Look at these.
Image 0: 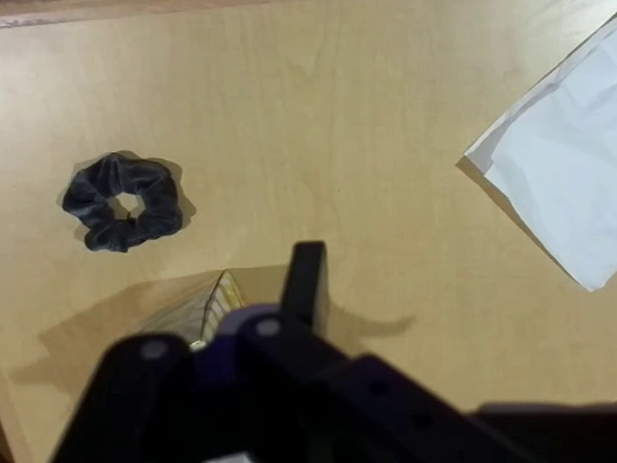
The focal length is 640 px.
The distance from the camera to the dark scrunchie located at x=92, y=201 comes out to 0.615 metres.
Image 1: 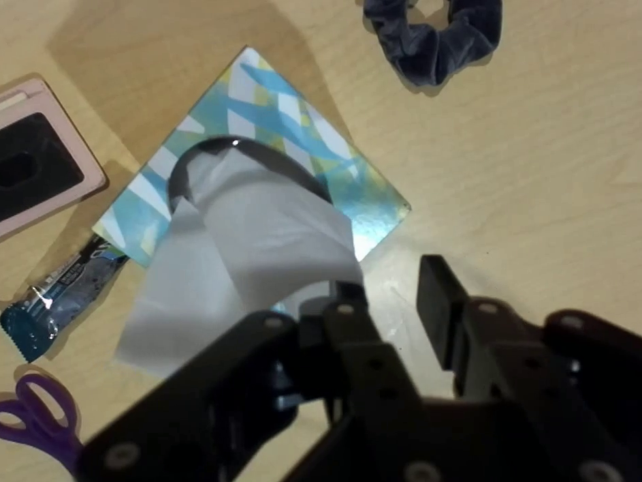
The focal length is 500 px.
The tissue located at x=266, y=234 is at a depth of 0.168 metres.
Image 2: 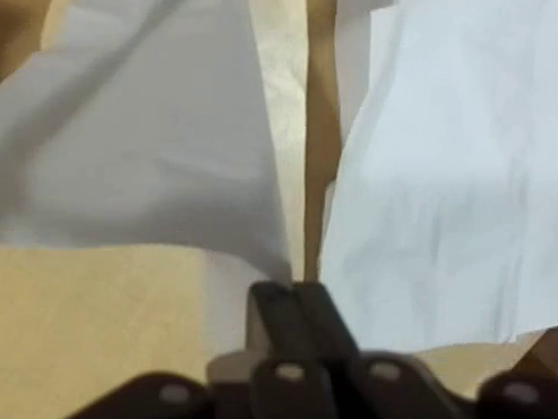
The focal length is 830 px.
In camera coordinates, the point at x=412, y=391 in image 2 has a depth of 0.126 metres.
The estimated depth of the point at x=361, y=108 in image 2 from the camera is 0.391 metres.
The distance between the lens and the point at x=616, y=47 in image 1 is 0.368 metres.
